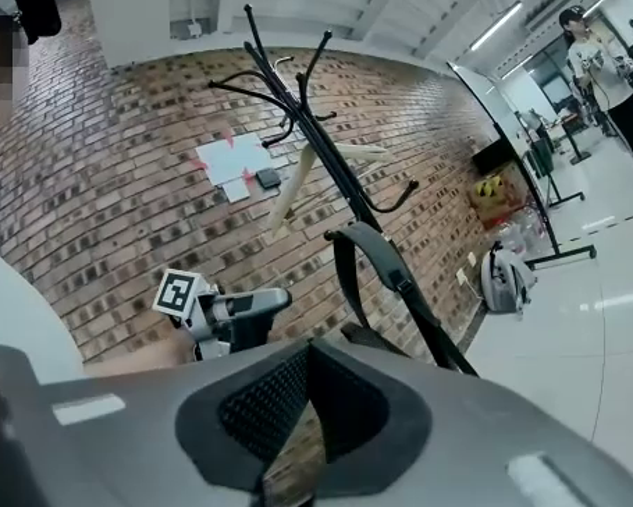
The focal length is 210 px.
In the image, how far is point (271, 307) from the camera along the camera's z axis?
0.295 metres

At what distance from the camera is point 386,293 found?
3.262ft

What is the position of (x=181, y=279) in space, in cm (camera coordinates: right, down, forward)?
(-19.3, 3.9, 27.2)

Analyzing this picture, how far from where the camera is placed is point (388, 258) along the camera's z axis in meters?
0.399

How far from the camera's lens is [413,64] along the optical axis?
1.976 meters

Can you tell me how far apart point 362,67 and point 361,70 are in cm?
7.6

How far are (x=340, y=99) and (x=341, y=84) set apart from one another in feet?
0.681

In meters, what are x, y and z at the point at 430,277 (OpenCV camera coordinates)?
(0.662, 0.148, 1.138)

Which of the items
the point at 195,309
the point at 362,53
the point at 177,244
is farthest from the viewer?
the point at 362,53

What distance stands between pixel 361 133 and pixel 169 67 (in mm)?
1240

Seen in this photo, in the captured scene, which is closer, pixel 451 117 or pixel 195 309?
pixel 195 309

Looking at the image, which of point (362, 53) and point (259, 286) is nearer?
point (259, 286)

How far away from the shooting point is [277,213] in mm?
546

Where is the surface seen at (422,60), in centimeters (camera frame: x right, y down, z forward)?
(158.6, -281.7, 219.0)

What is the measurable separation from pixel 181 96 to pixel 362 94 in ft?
4.048

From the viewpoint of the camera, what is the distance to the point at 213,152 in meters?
0.812

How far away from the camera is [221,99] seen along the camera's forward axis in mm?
879

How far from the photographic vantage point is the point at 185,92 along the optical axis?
0.808 meters

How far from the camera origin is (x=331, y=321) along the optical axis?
0.863m

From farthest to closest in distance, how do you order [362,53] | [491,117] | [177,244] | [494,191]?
[362,53] → [494,191] → [491,117] → [177,244]

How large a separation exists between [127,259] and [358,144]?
128.0 centimetres

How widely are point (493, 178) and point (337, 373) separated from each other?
6.314 feet
